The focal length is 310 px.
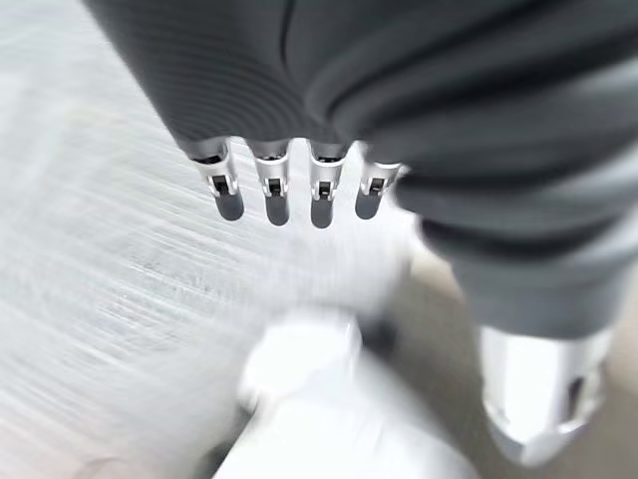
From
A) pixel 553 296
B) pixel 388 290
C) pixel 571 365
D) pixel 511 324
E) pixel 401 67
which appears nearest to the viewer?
pixel 401 67

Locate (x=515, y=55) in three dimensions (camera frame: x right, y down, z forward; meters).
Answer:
(0.025, -0.026, 0.040)

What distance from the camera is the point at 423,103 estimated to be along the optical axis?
0.051 meters

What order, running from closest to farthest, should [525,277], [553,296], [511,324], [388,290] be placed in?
[525,277] → [553,296] → [511,324] → [388,290]

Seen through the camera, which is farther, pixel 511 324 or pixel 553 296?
pixel 511 324

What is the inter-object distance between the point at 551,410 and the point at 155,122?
32.03 inches

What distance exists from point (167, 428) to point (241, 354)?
8.13 inches

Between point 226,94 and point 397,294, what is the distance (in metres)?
0.582

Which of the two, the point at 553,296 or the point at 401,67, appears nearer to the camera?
the point at 401,67

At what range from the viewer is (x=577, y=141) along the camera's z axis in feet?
0.144

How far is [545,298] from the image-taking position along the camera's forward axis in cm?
9.8

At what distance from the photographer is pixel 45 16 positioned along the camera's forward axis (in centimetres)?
72.9

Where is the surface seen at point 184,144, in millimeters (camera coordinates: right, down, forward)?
(-40, -33, 90)

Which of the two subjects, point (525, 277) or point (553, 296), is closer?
point (525, 277)

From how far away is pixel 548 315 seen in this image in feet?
0.347

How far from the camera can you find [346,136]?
0.235ft

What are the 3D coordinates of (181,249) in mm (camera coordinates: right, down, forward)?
(-299, -16, 656)

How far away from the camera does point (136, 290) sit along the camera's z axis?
2.153 feet

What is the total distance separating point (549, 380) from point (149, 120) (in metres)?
0.813

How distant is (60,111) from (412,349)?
0.928 m

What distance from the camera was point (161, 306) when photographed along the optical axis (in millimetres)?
650

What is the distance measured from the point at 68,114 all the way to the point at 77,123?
0.109 feet

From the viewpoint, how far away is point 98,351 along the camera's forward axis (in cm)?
65.1
